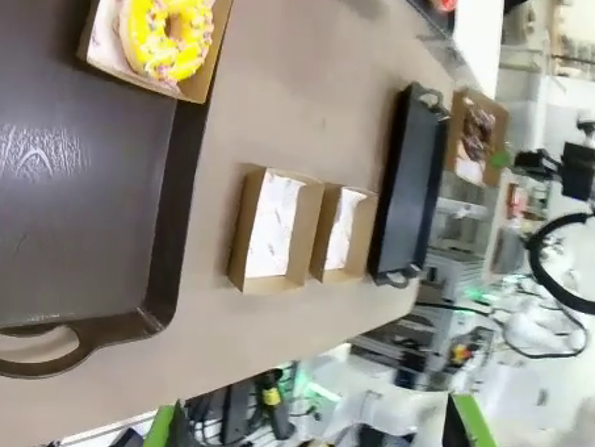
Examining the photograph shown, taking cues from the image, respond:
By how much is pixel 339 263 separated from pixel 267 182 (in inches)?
9.51

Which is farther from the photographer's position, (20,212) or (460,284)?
(460,284)

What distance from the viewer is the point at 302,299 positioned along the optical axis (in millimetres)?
686

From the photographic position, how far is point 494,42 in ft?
4.983

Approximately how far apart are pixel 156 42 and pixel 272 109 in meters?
0.219

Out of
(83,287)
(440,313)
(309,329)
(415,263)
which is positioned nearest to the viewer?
(83,287)

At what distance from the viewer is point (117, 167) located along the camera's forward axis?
0.385 m

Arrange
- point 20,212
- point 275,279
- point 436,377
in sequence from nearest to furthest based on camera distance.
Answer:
1. point 20,212
2. point 275,279
3. point 436,377

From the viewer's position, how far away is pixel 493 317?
2.611 meters

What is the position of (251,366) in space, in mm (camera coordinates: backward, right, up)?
(-609, -62, -188)

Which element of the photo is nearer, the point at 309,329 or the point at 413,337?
the point at 309,329

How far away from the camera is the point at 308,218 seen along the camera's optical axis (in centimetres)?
62.8

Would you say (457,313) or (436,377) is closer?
(457,313)

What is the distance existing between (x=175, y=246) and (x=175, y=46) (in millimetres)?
181

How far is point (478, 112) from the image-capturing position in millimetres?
705

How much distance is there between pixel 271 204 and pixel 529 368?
10.384 ft

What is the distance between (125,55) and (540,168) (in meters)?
0.614

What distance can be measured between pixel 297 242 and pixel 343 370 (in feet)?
1.835

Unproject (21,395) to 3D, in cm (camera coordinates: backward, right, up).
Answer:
(-33.6, -23.5, -14.0)

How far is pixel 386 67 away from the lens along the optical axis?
2.548 feet

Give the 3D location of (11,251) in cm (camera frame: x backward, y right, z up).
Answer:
(-31.4, -21.6, -1.8)

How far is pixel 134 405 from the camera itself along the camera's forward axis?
0.445 metres

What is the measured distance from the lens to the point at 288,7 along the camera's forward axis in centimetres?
53.3
